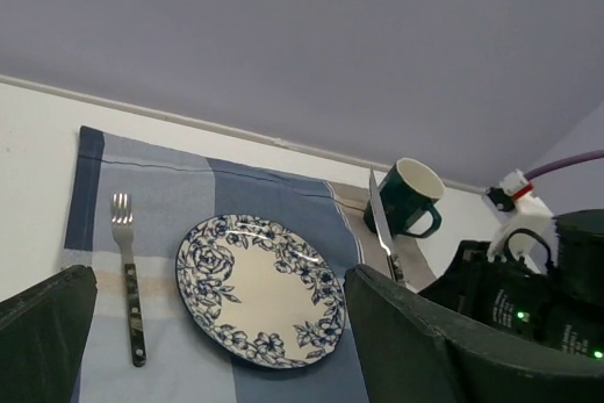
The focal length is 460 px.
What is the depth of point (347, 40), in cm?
69.2
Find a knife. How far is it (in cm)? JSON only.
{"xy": [378, 209], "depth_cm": 66.8}
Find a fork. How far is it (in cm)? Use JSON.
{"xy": [122, 217], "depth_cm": 54.2}
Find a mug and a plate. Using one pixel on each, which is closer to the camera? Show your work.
Mug: pixel (411, 186), depth ≈ 64.0 cm
Plate: pixel (259, 289), depth ≈ 54.5 cm
Depths: 54.5 < 64.0
Answer: plate
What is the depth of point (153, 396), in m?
0.42
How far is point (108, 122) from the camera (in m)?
0.66
